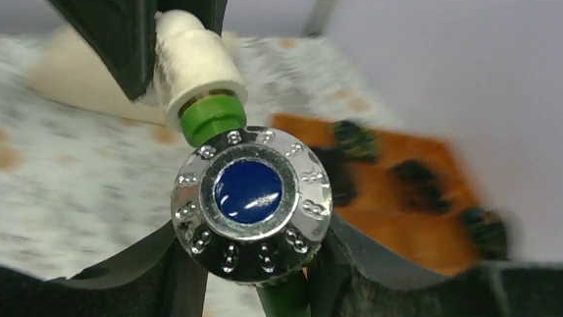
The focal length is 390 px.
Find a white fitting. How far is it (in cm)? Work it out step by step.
Position in the image: (195, 66)
Endpoints: (153, 79), (226, 47)
Span in pixels = √((226 − 153)² + (79 − 47)²) = 80 px
Actual span ≈ 3.4 cm
Depth = focal length × actual span ÷ span in pixels = 390 × 3.4 ÷ 80 = 16.6 cm
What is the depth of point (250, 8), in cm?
83.3
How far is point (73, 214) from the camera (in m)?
0.44
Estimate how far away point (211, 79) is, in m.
0.15
